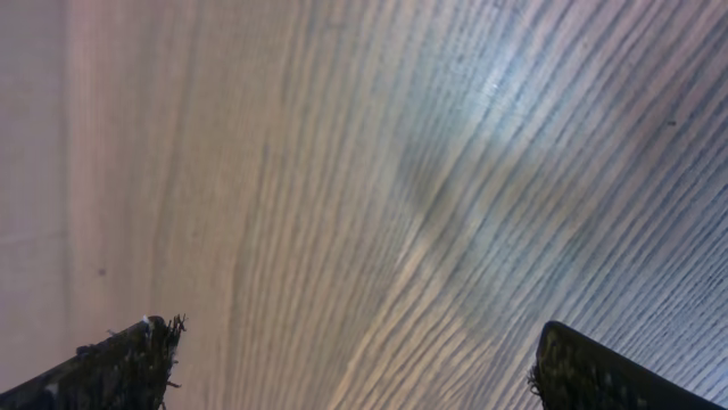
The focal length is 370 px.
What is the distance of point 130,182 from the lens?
34.5 centimetres

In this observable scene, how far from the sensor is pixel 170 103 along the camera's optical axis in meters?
0.293

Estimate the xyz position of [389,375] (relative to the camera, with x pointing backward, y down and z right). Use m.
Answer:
(-0.248, 0.116, 0.019)

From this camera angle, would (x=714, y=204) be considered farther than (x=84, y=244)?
No

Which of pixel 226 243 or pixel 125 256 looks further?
pixel 125 256

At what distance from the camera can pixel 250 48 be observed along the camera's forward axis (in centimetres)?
24.2

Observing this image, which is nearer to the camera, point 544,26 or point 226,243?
point 544,26

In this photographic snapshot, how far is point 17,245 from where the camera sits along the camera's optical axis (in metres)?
0.403

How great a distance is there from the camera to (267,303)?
29.0 centimetres

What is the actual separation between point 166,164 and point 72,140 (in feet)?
0.507

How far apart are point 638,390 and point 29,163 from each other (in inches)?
19.74

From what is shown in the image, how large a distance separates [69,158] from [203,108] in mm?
225

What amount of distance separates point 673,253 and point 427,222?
0.111 metres

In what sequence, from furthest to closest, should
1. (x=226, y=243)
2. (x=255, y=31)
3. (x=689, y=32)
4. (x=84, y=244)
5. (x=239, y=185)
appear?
(x=84, y=244), (x=226, y=243), (x=239, y=185), (x=255, y=31), (x=689, y=32)

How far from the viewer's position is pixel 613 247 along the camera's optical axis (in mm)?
169

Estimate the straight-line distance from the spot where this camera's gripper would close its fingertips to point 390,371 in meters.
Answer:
0.172

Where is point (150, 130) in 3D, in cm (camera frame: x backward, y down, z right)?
(-31.3, -6.2, -18.0)

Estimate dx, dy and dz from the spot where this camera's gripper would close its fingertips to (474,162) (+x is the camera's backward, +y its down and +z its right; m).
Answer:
(-0.095, -0.056, 0.059)

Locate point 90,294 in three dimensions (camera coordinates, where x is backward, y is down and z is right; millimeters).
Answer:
(-440, 110, -326)

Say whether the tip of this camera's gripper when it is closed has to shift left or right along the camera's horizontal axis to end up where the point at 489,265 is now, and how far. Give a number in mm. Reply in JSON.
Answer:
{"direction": "right", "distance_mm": 70}

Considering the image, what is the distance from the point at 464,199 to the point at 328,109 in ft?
0.319

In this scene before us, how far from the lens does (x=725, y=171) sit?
0.475 ft

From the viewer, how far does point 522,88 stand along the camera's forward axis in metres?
0.172

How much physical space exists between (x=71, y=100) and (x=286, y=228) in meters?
0.283

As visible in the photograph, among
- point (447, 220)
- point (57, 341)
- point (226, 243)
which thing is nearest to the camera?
point (447, 220)

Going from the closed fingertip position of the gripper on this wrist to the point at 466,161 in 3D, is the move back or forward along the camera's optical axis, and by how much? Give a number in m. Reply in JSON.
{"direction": "forward", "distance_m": 0.097}

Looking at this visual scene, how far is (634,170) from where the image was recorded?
0.520 ft
